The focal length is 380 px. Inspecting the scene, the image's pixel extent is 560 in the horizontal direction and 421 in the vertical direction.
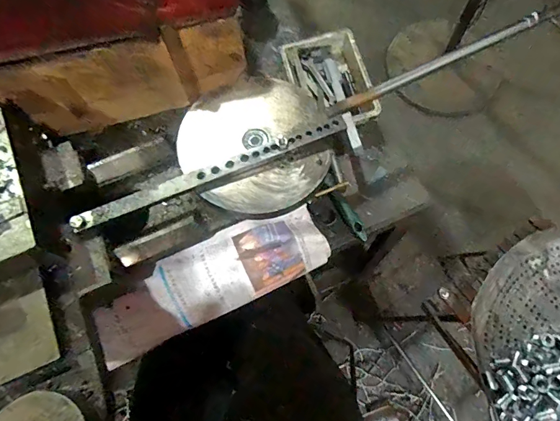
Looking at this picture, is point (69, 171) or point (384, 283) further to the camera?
point (384, 283)

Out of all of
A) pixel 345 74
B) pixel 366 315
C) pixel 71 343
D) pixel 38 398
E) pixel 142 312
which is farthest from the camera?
pixel 366 315

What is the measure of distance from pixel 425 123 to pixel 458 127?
0.123 metres

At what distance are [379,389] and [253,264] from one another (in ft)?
2.739

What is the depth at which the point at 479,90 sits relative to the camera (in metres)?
1.420

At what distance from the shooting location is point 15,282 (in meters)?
0.430

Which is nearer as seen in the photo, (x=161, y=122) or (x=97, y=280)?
(x=97, y=280)

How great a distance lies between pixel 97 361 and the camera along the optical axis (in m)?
0.412

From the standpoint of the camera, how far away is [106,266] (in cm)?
42.7

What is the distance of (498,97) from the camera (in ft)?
4.594

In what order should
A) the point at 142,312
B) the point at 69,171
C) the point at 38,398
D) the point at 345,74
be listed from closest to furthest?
the point at 38,398, the point at 69,171, the point at 142,312, the point at 345,74

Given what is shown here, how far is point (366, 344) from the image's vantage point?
118.4 centimetres

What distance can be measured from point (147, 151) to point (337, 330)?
91.8 cm

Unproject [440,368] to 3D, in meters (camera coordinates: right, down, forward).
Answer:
(0.493, 0.485, 1.123)

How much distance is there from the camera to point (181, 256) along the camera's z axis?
53.1 cm

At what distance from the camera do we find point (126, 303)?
0.524 m

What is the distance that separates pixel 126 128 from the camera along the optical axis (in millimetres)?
662

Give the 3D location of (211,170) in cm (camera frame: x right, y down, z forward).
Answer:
(-7.9, -4.7, 45.1)

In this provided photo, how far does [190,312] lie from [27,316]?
199mm

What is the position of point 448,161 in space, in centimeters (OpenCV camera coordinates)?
(65.4, -18.8, 143.1)

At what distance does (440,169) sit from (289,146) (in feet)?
3.820

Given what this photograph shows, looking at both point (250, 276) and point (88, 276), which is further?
point (250, 276)

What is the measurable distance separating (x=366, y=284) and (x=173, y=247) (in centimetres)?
87.9
